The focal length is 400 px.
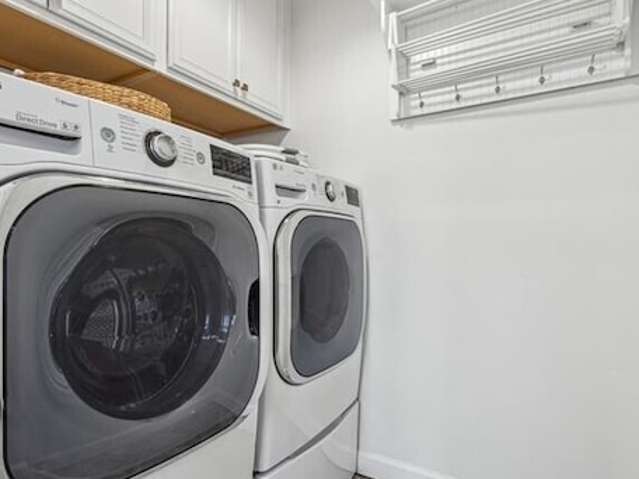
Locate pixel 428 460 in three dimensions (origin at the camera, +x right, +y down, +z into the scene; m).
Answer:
(0.45, 0.92, 1.65)

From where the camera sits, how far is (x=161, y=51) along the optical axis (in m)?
1.41

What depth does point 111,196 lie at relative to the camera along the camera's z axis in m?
0.72

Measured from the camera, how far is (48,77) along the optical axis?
0.97m

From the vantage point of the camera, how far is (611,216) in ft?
4.54

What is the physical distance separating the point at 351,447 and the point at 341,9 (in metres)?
2.00

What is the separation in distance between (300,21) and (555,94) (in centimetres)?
125

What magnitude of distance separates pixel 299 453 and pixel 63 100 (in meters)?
1.18

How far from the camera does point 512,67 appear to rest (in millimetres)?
1533

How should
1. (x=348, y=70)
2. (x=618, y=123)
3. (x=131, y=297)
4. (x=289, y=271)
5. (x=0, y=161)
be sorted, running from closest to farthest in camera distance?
(x=0, y=161), (x=131, y=297), (x=289, y=271), (x=618, y=123), (x=348, y=70)

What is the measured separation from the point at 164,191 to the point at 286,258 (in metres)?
0.44

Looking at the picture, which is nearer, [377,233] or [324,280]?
[324,280]

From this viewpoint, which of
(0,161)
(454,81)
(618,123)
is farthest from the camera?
(454,81)

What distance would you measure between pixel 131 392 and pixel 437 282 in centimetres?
126

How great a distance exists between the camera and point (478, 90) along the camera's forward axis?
5.33 feet

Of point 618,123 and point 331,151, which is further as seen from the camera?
point 331,151

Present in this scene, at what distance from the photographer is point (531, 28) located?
5.03 feet

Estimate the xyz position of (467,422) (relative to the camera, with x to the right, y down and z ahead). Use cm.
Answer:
(58, 73, 158)

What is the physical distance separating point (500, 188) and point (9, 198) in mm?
1521

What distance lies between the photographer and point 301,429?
127 cm

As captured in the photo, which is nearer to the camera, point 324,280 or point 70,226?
point 70,226

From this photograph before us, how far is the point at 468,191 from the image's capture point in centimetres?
164

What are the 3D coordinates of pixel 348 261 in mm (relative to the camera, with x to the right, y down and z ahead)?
(111, 90, 1595)
